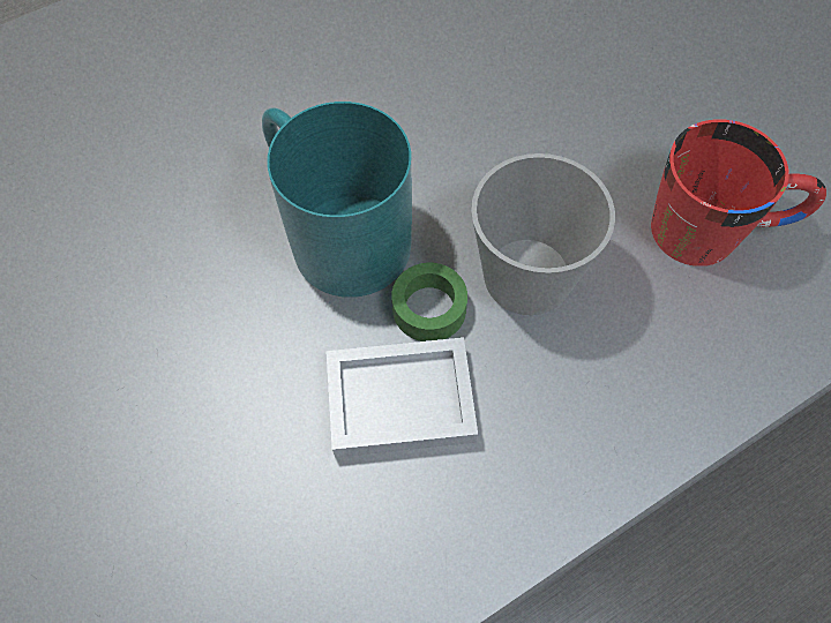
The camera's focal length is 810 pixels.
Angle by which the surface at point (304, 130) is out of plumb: 0°
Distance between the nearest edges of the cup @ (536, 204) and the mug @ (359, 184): 4 cm
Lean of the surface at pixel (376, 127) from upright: 0°
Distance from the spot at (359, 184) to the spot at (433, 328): 12 cm
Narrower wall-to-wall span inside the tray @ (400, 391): 5 cm
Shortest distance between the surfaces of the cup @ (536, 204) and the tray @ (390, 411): 4 cm
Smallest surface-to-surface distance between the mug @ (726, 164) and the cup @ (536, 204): 4 cm
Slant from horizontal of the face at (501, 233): 80°
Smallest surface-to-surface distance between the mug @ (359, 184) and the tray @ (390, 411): 4 cm
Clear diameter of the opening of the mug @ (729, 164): 7 cm
